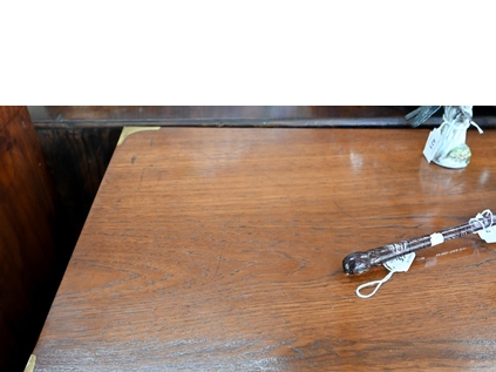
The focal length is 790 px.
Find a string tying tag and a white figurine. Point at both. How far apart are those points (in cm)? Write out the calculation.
String tying tag: at (392, 269), depth ≈ 78.0 cm
White figurine: at (447, 135), depth ≈ 86.7 cm
Gap across the image ≈ 16.5 cm
Depth gap = 86.7 - 78.0 = 8.7 cm
Distance = sqrt(gap across the image^2 + depth gap^2) = sqrt(16.5^2 + 8.7^2) = 18.7 cm
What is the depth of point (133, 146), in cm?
90.9
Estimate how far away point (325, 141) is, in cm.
92.4
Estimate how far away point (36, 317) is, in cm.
92.6
